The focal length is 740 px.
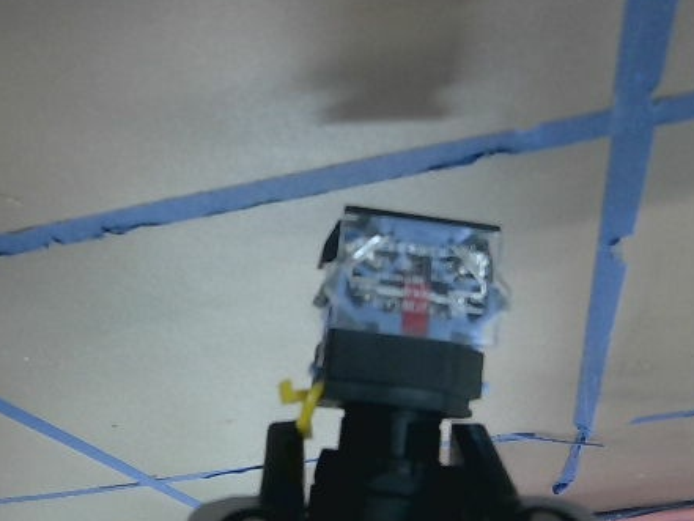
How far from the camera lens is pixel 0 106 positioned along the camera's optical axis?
154mm

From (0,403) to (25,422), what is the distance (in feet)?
0.078

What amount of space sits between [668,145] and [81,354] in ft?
0.660

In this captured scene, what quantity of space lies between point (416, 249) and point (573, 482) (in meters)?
0.389

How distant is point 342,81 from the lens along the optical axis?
6.08 inches

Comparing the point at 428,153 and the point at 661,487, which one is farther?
the point at 661,487

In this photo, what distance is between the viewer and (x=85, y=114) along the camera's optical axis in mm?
157

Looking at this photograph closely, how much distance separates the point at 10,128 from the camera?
0.524 feet

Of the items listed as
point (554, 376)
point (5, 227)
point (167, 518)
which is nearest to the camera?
point (5, 227)

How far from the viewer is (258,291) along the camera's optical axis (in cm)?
23.1

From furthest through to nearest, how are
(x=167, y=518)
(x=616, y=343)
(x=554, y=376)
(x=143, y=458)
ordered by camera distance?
(x=167, y=518) → (x=143, y=458) → (x=554, y=376) → (x=616, y=343)

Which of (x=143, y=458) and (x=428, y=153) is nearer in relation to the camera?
(x=428, y=153)

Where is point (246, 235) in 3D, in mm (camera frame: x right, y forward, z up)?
(-28, 203, 7)

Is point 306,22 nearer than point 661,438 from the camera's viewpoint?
Yes

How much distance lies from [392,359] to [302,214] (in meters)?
0.070

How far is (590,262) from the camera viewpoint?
0.752 ft

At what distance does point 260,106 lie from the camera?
159mm

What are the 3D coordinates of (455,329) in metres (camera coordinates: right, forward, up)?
(0.020, 0.139, -0.013)

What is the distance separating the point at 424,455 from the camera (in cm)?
13.6

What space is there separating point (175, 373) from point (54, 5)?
0.574ft

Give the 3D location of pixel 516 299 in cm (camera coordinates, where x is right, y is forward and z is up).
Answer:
(5.7, 24.8, -1.3)

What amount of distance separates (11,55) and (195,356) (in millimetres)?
149

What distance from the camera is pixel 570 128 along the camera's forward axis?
0.570 feet
